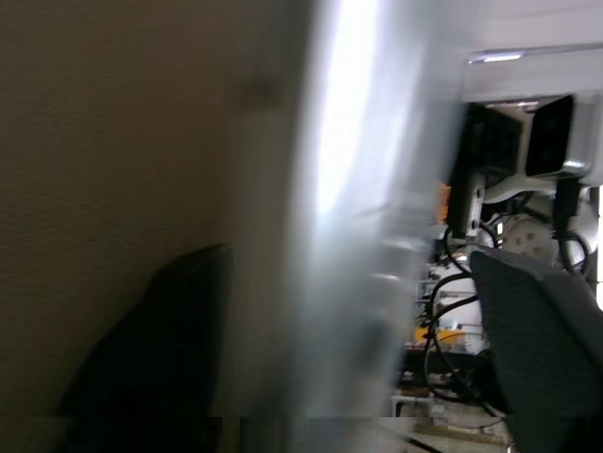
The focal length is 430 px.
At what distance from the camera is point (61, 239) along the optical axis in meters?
0.072

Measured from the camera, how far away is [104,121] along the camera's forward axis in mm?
79

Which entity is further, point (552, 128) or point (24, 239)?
point (552, 128)

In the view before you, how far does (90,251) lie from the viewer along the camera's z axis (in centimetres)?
7.5

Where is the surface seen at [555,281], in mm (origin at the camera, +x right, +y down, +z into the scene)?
(43, 9, 71)

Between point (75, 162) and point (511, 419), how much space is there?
89 millimetres

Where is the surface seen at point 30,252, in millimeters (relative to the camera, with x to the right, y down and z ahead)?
(-43, 4, 68)

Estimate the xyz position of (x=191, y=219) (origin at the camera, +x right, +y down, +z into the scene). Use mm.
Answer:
(-25, -2, 97)

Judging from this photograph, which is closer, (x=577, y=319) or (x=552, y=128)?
(x=577, y=319)

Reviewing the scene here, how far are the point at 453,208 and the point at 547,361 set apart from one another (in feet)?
0.702

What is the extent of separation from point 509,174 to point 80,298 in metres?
0.244

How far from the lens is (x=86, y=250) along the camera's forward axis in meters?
0.075

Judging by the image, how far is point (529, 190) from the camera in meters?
0.257

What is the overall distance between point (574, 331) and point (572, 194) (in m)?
0.200

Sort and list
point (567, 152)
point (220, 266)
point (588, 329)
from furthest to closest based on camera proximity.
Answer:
point (567, 152) → point (220, 266) → point (588, 329)

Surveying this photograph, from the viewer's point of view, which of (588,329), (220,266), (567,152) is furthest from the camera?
(567,152)

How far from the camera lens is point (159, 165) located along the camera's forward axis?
0.088 metres

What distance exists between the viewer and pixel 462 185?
0.267 meters

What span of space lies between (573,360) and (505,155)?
210mm

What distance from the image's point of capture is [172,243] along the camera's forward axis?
0.306 feet

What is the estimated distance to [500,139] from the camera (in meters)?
0.246

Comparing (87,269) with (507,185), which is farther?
(507,185)
